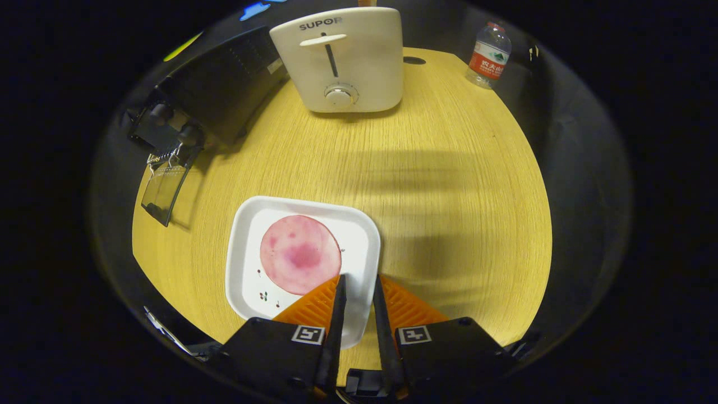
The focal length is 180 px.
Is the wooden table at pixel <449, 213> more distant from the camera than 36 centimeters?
No.
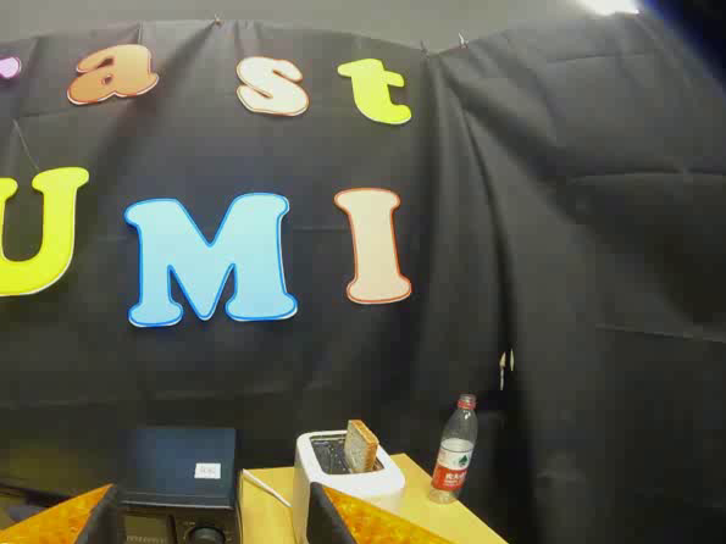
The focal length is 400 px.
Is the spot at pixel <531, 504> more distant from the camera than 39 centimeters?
Yes.
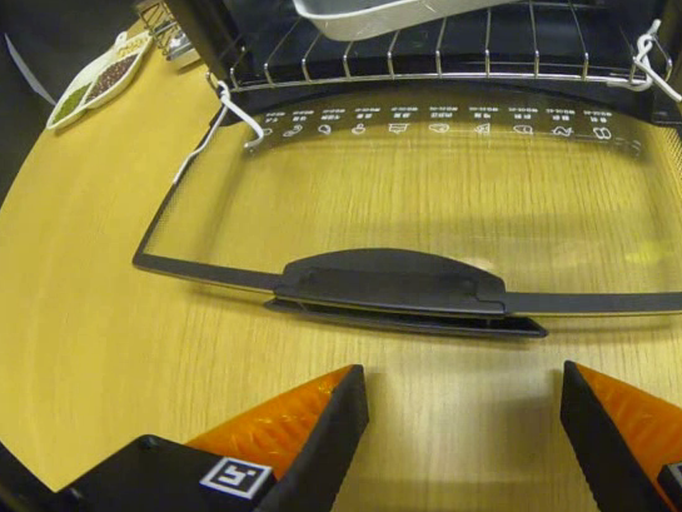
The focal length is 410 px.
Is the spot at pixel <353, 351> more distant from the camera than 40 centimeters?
No.
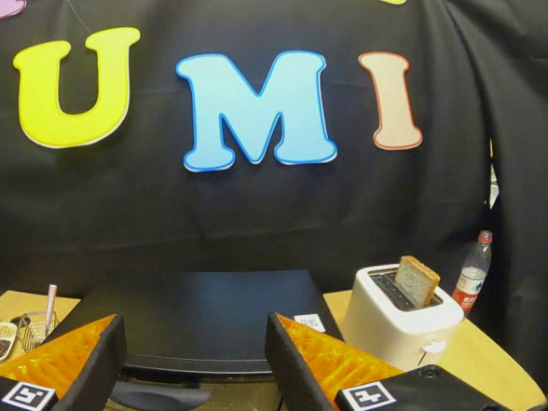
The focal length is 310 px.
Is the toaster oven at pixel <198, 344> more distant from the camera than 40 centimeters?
No.
